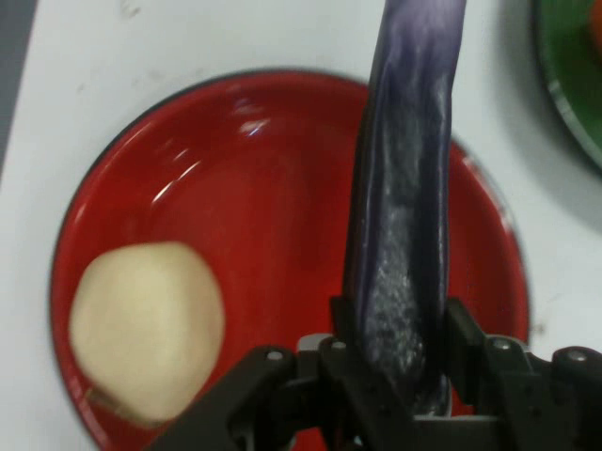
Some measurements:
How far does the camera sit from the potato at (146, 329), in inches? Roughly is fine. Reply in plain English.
Relative to the camera, the potato at (146, 329) sits at a depth of 10 inches.
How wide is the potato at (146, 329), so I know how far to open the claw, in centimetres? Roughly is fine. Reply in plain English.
Measured across, the potato at (146, 329) comes to 7 centimetres.
